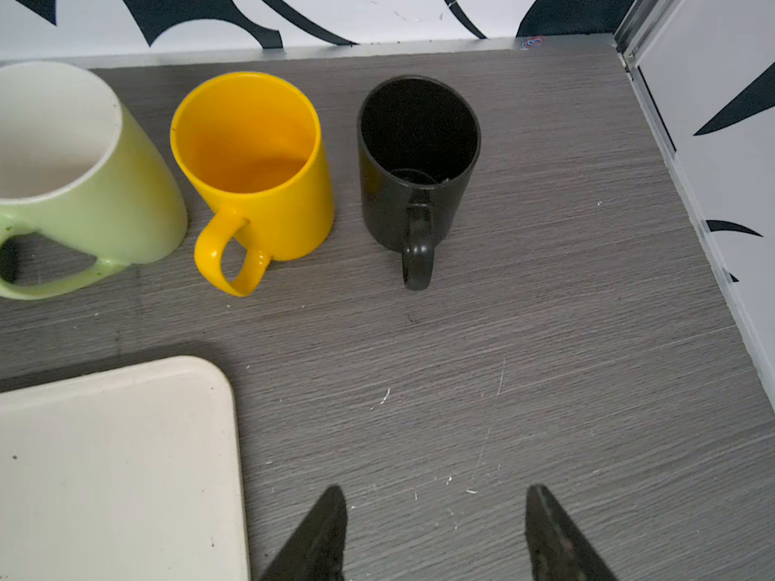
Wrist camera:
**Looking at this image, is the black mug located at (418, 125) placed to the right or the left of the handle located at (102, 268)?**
Right.

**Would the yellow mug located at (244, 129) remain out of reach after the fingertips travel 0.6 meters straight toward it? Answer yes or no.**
No.

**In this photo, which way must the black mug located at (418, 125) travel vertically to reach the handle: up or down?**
Down.

